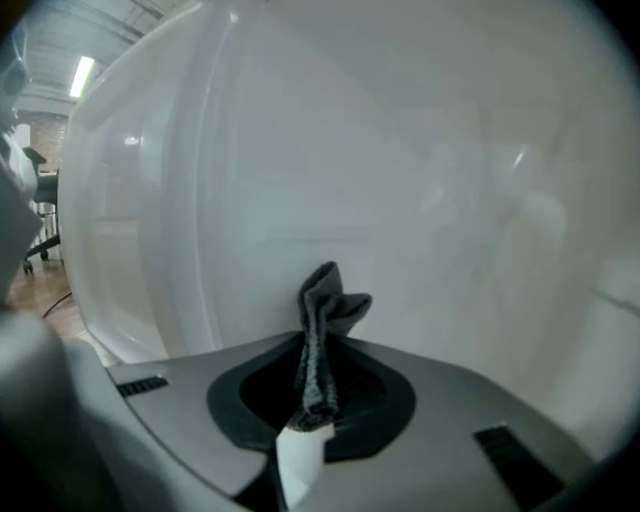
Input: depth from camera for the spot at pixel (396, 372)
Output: About 57 millimeters
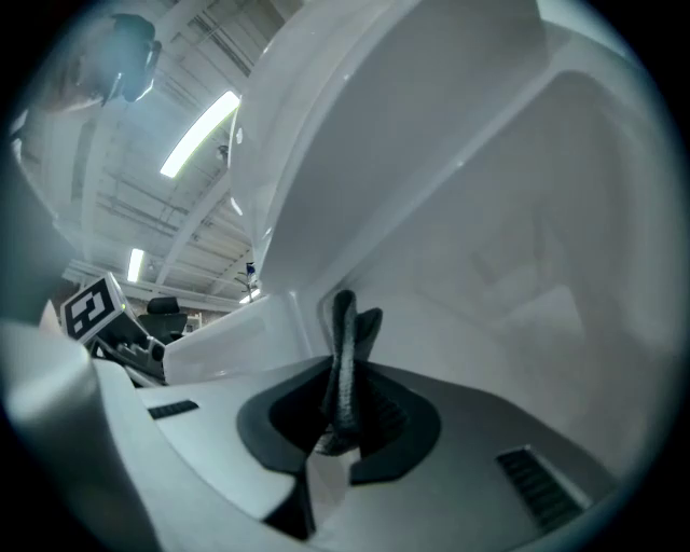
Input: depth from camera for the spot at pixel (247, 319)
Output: About 154 millimeters
